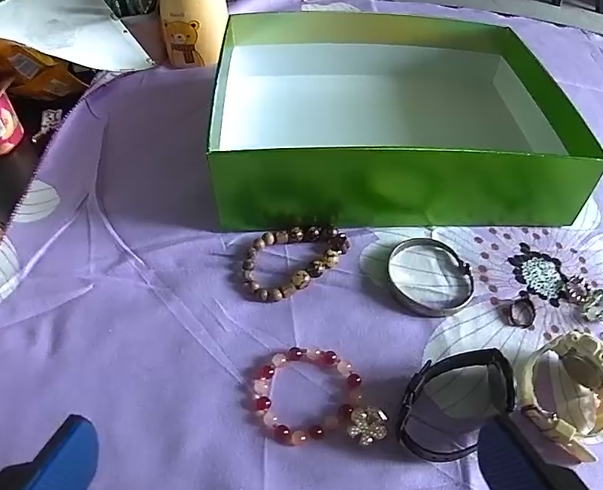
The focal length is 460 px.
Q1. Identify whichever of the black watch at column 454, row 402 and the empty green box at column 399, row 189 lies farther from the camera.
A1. It would be the empty green box.

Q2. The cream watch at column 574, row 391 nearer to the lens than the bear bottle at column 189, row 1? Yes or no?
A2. yes

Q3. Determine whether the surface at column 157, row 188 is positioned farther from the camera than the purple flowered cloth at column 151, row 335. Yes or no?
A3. yes

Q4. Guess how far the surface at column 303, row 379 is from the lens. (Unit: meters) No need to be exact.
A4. 0.25 meters or so.

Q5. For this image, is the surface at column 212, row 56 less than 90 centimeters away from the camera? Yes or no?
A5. yes

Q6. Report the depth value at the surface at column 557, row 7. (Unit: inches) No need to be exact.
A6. Around 71 inches.

